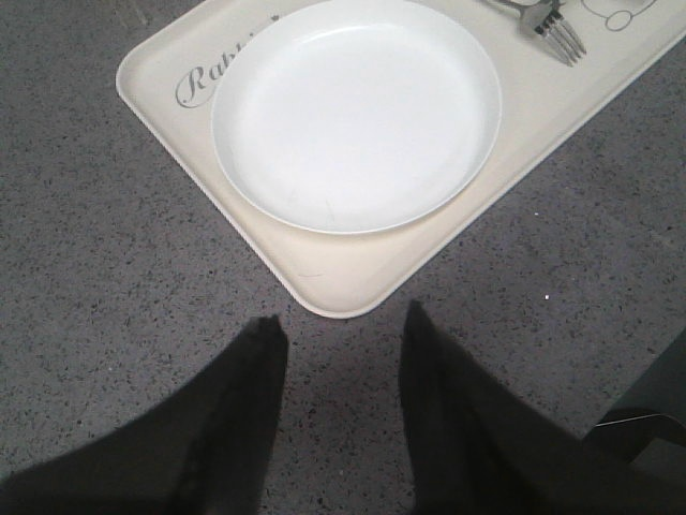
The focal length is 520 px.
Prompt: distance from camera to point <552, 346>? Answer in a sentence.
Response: From the lens, point <552, 346> is about 27.7cm away.

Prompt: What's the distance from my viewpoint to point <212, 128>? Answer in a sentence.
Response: From the lens, point <212, 128> is about 34.1cm away.

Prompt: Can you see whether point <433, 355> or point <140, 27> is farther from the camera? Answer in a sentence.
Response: Of point <433, 355> and point <140, 27>, the one farther from the camera is point <140, 27>.

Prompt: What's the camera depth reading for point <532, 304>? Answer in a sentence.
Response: The distance between the camera and point <532, 304> comes out to 28.8cm.

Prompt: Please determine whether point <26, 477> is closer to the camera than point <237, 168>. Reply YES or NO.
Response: YES.

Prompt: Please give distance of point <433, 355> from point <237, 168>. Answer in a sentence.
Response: The direct distance between point <433, 355> and point <237, 168> works out to 26.2cm.

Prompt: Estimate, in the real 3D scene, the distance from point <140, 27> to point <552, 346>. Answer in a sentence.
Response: The vector from point <140, 27> to point <552, 346> has a length of 38.0cm.

